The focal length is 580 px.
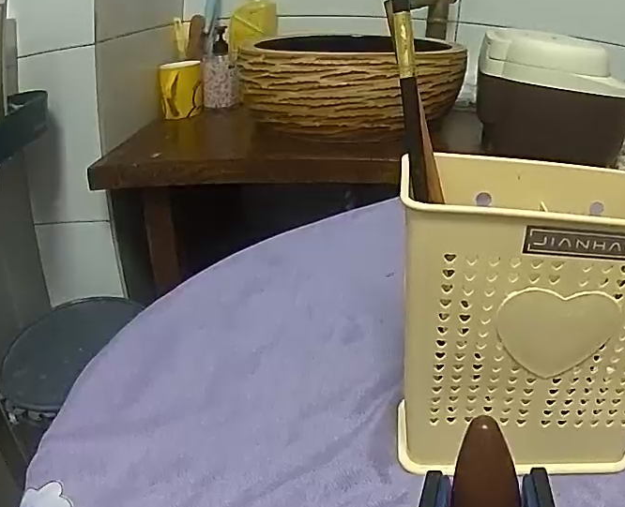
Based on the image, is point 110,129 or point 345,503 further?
point 110,129

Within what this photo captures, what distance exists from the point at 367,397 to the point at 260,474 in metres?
0.086

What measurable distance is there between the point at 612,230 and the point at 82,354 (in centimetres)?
81.3

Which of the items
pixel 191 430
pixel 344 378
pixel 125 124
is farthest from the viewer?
pixel 125 124

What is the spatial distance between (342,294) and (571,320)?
235mm

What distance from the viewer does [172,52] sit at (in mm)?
1135

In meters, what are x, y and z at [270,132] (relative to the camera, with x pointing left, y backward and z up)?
(0.075, -0.934, 0.197)

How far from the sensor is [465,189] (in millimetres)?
276

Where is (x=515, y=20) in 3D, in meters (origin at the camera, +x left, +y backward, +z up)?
(-0.394, -1.101, 0.509)

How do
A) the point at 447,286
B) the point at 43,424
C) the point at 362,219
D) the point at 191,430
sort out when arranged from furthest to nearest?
the point at 43,424 → the point at 362,219 → the point at 191,430 → the point at 447,286

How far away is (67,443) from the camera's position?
31.7 centimetres

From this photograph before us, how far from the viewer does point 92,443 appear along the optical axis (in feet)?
1.040

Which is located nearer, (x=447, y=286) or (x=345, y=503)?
(x=447, y=286)

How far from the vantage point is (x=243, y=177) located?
83.1 cm

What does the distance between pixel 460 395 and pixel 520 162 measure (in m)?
0.117

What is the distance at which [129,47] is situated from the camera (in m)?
0.945

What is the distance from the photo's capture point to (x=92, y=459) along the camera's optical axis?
1.004 feet

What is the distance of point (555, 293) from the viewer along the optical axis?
0.223 m

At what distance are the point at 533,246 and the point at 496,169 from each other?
2.67 inches

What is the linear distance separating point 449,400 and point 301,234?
31.0 centimetres

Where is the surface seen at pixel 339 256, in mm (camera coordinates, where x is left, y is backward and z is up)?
(-23, -505, -3)

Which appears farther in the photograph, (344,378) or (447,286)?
(344,378)

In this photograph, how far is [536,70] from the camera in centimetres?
69.7
